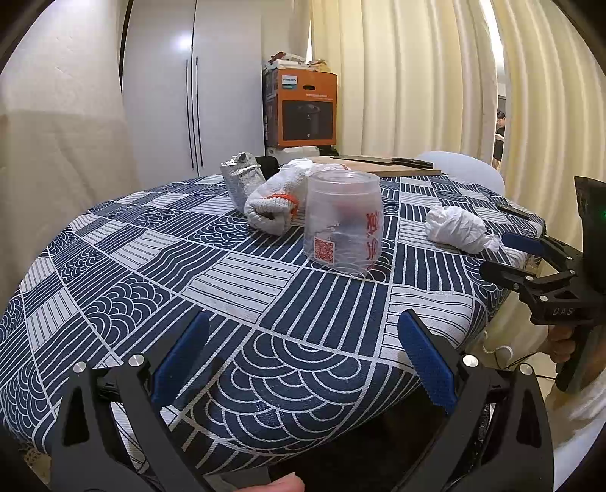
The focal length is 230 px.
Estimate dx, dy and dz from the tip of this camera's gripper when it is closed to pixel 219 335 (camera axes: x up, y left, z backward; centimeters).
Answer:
(-2.1, 5.1, -0.1)

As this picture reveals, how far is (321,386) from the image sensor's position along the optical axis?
10.2cm

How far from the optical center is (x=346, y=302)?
0.519 feet

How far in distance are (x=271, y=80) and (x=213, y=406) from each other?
5.310 feet

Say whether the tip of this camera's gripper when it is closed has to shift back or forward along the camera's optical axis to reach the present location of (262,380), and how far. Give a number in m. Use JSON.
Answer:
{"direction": "back", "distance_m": 0.026}

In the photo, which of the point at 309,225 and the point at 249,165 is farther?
the point at 249,165

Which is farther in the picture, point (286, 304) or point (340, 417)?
point (286, 304)

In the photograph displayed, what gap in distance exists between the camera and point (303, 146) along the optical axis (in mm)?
1433

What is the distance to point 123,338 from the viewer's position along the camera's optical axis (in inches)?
4.61

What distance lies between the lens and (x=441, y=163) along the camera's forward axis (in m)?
0.666

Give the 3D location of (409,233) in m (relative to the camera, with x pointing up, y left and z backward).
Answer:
(0.015, -0.127, -0.251)

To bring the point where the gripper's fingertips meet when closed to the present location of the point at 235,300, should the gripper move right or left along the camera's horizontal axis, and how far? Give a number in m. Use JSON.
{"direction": "left", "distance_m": 0.047}

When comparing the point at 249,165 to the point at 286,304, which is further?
the point at 249,165

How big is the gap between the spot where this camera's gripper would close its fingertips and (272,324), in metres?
0.026

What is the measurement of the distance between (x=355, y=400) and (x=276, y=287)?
0.333ft

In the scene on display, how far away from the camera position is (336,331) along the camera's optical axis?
135mm

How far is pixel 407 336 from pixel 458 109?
1.048 metres

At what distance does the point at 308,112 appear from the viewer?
4.351ft

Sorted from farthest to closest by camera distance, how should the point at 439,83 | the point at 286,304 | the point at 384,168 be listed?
the point at 439,83 → the point at 384,168 → the point at 286,304

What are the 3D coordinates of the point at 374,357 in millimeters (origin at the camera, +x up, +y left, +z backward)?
(-63, -41, -116)

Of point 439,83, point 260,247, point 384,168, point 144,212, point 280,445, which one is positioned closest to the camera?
point 280,445

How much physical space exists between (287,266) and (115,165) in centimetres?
85.3

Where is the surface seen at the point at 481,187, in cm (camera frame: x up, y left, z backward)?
(16.3, -50.0, -48.6)

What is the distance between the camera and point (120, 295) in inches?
6.12

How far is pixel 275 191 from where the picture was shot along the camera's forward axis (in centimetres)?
22.9

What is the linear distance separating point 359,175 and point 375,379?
0.151 m

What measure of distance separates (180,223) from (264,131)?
146.9cm
